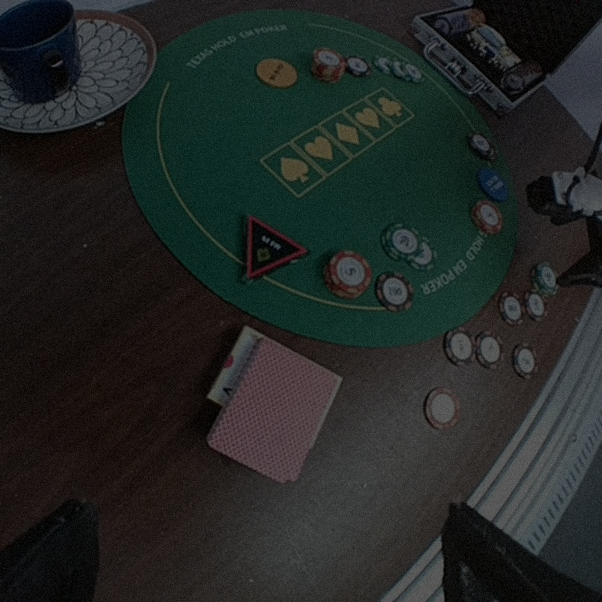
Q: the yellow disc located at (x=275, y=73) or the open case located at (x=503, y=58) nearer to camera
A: the yellow disc
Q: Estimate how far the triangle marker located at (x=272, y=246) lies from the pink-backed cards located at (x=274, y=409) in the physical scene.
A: 145 mm
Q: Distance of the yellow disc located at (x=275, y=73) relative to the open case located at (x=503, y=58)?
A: 440 mm
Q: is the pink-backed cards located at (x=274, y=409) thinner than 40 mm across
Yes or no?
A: no
